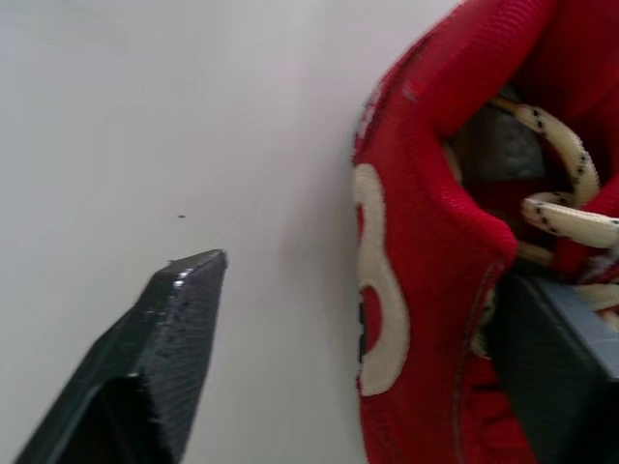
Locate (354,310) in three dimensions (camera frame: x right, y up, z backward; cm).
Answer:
(1.4, -2.5, -12.1)

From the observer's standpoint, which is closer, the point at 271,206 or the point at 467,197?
the point at 467,197

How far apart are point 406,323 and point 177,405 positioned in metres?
0.051

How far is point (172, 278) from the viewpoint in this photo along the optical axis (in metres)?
0.074

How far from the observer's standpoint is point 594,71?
73 millimetres

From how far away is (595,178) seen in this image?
7.5 centimetres

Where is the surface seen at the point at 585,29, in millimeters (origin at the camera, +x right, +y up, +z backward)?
(51, 38, -70)

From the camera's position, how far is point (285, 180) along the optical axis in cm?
12.0

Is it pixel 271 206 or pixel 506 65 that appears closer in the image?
pixel 506 65

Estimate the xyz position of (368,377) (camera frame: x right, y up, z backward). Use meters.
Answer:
(0.016, -0.040, -0.104)

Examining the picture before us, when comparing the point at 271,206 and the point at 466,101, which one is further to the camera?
the point at 271,206

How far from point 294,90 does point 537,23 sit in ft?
0.232

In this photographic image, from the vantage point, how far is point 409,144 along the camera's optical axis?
81mm

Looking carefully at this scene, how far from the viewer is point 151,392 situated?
6.0 centimetres

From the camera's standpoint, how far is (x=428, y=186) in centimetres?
7.5

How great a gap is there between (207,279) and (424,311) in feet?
0.156

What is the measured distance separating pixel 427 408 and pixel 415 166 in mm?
54

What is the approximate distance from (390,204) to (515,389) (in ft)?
0.149

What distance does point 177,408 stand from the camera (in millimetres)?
68

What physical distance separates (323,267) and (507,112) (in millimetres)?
66

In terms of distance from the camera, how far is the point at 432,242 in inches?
2.93
